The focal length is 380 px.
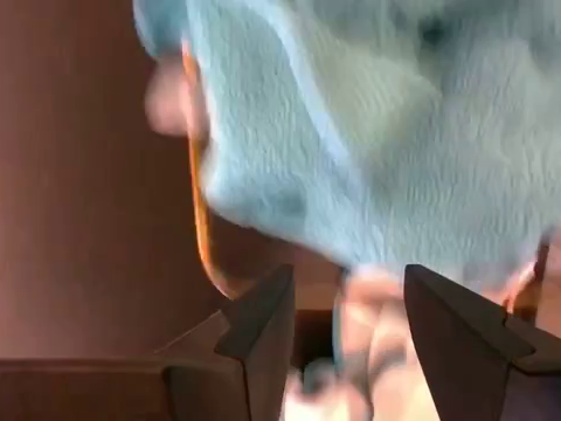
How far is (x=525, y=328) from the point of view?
6.4 centimetres

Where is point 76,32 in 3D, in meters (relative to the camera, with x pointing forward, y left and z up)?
(0.260, 0.132, 0.116)

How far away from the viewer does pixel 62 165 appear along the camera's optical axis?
286 millimetres

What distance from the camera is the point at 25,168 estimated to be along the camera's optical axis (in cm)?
28.9

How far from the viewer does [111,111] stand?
0.895 feet

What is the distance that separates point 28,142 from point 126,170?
0.070 m

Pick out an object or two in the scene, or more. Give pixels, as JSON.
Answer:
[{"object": "turquoise towel", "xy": [430, 129]}]

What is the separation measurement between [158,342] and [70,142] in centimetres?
16.9

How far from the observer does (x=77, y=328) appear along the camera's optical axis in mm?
324

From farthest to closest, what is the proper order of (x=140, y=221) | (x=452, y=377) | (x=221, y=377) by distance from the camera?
(x=140, y=221) > (x=452, y=377) > (x=221, y=377)

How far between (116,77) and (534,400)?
0.937 feet

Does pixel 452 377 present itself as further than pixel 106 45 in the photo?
No

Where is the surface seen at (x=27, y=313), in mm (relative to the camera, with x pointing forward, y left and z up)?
(324, 204, -84)

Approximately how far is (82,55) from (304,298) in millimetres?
232

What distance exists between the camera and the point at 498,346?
0.191 ft

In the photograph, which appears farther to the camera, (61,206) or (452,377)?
(61,206)

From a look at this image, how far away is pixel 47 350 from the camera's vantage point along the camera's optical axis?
13.09 inches

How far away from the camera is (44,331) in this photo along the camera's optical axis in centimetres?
32.7
